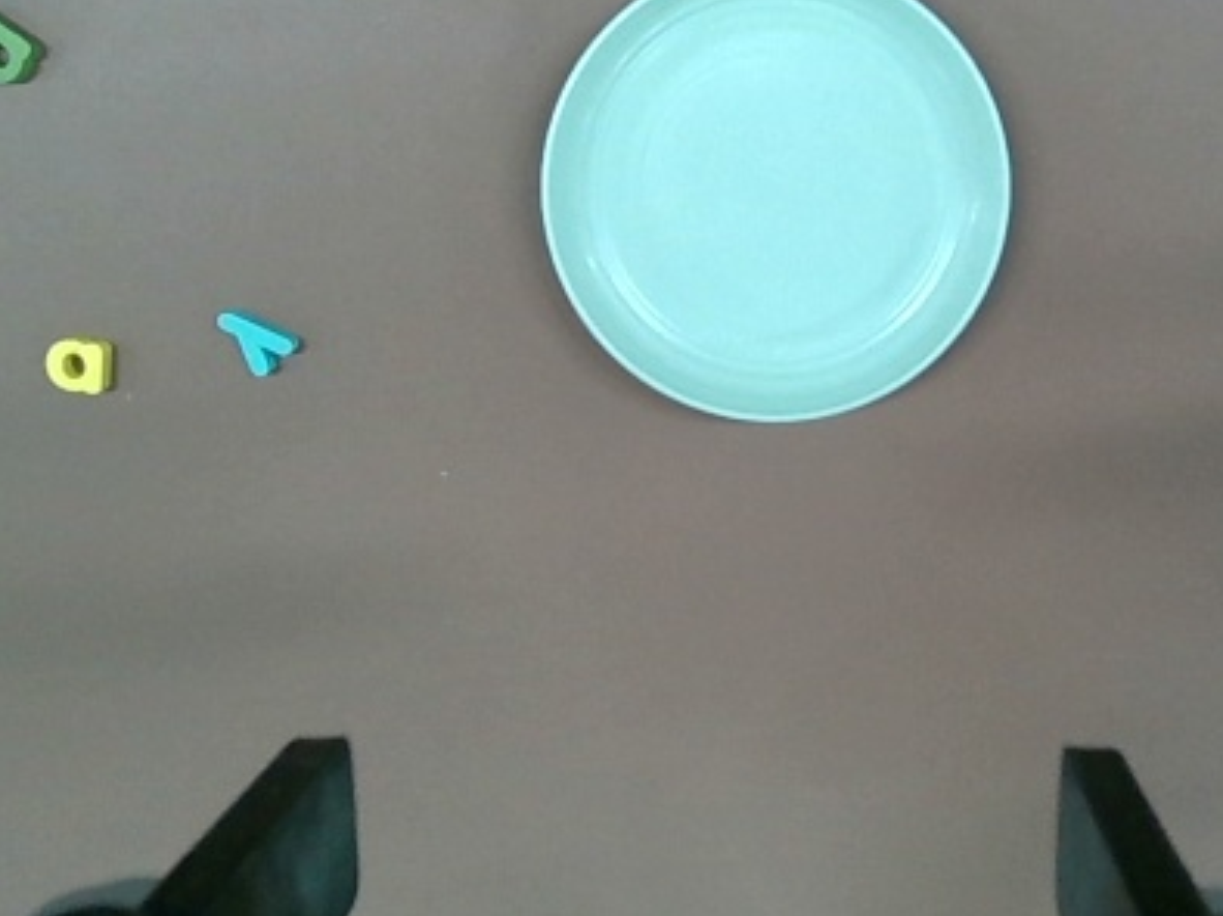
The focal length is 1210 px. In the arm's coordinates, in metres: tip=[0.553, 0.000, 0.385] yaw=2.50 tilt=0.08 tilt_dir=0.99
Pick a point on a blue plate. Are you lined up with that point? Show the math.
Blue plate: at (777, 153)
Spot straight below the gripper: (758, 302)
Gap right in the image ≈ 0.010 m
Gap up in the image ≈ 0.065 m
Image right, in the arm's axes = (cos(yaw), sin(yaw)) = (cos(2.50), sin(2.50)) = (-0.801, 0.598)
Image up, in the arm's axes = (-sin(yaw), cos(yaw)) = (-0.598, -0.801)
Move = gap right × image right + gap up × image up = 0.010 × (-0.801, 0.598) + 0.065 × (-0.598, -0.801) = (-0.047, -0.046) m
New position = tip + move = (0.553, 0.000) + (-0.047, -0.046) = (0.506, -0.046) m
Distance to move = √((-0.047)² + (-0.046)²) = 0.066 m
Lined up (within 0.02 m)? 0.066 ≥ 0.02, so no
